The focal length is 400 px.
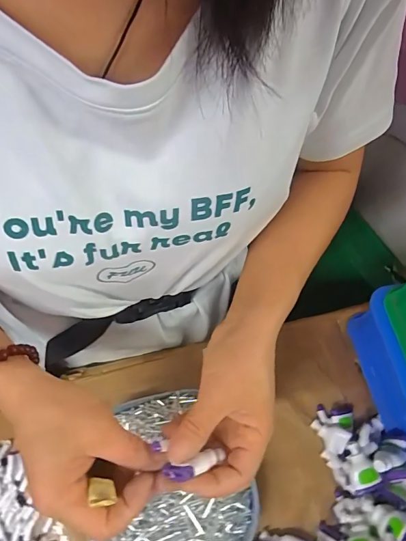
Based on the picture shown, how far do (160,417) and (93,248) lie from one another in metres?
0.19

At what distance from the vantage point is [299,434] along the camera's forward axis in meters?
0.41

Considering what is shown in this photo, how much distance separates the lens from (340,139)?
0.33 metres

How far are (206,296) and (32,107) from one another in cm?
25.3

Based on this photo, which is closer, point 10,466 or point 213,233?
point 213,233

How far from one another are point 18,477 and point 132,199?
0.29 m

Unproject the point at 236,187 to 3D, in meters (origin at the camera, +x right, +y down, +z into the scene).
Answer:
(0.020, -0.050, 0.238)

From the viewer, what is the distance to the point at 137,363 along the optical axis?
0.42m

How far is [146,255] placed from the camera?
0.26m

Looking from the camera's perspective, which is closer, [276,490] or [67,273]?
[67,273]

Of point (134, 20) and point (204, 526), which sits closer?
point (134, 20)

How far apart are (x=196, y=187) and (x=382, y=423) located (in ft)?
1.04

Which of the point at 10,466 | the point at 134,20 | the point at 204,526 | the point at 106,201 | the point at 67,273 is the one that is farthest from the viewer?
the point at 10,466

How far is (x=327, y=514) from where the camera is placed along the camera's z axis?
1.198 feet

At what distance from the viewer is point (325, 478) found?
0.38 metres

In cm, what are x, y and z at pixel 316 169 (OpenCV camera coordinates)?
(9.8, -8.8, 34.4)

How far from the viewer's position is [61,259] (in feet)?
0.77

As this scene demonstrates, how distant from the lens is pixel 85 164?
210mm

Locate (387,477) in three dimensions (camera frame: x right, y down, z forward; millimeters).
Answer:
(162, 181, 348)

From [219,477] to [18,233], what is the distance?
18.9 centimetres

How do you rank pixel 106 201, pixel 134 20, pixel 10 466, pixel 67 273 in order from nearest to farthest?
pixel 134 20 → pixel 106 201 → pixel 67 273 → pixel 10 466

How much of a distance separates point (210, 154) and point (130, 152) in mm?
44

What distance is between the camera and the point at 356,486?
34.5 cm
